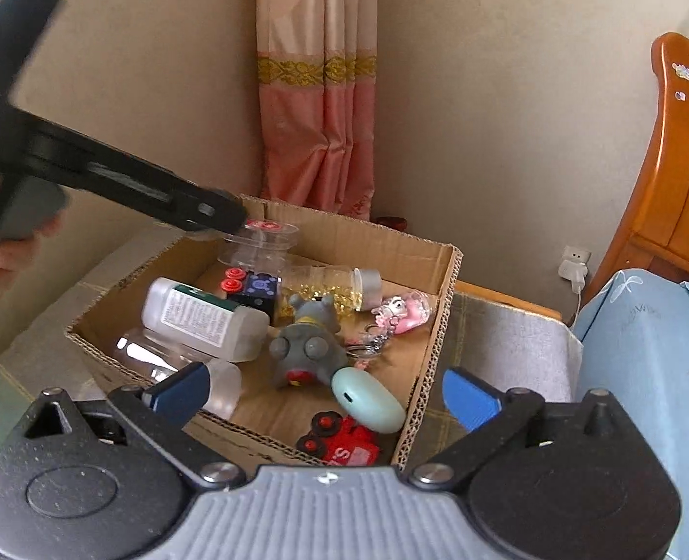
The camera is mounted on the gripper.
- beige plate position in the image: Beige plate not visible.
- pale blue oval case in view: Yes.
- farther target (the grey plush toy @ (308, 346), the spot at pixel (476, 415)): grey plush toy @ (308, 346)
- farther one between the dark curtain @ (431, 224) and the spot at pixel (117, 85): Not in this picture.
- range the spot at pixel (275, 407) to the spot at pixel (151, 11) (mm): 547
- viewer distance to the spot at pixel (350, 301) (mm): 320
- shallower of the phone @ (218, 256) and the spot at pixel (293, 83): Can't see any phone.
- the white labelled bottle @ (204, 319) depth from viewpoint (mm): 236
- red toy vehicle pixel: (340, 443)
